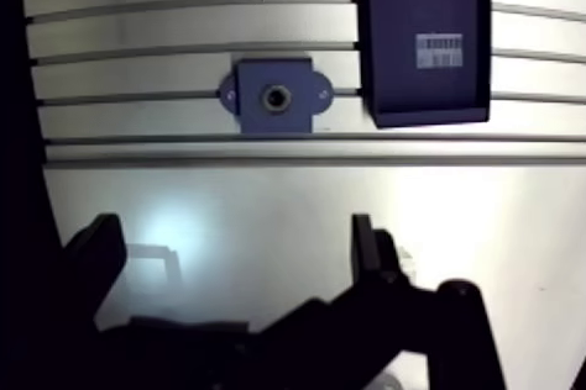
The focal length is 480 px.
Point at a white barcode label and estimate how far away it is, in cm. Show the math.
Location: (438, 46)
Edge pixels: (439, 33), (439, 67)
Size in pixels = 67 - 33 = 34 px
True size ≈ 3.6 cm
Distance from the camera = focal length * true size / size in pixels = 480 * 3.6 / 34 = 50.8 cm
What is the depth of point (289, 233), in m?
0.55
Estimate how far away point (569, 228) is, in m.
0.56
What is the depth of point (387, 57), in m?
0.48
